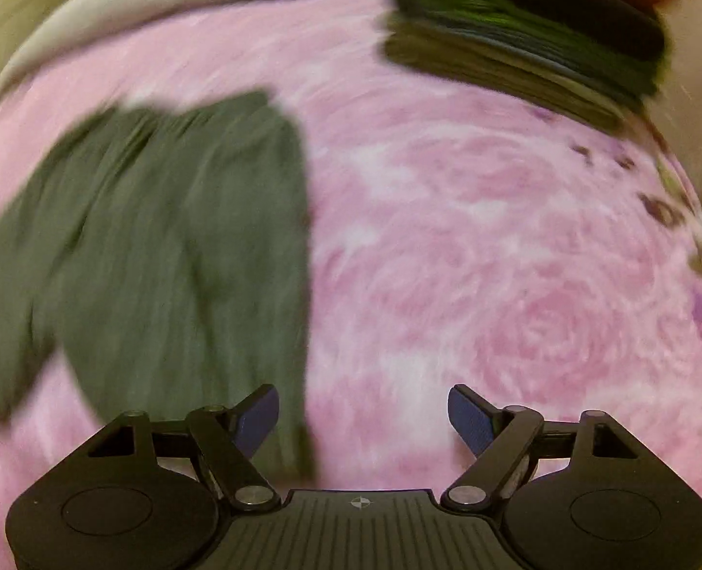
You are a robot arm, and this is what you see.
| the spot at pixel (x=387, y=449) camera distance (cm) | 18.4 |
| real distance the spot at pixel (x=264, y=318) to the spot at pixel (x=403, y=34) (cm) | 33.5 |
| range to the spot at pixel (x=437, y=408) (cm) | 19.3 |
